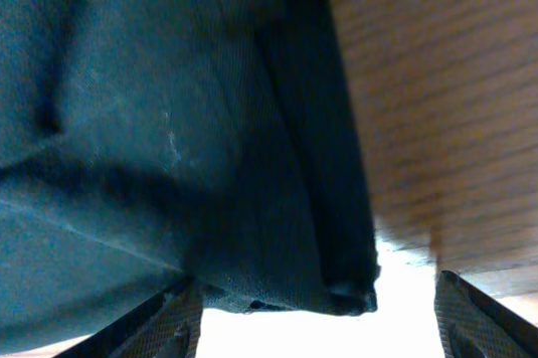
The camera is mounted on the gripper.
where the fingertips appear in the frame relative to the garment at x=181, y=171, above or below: Below.
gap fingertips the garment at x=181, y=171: 5.3 centimeters.
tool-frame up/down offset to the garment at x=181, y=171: Up 3.5 centimeters.
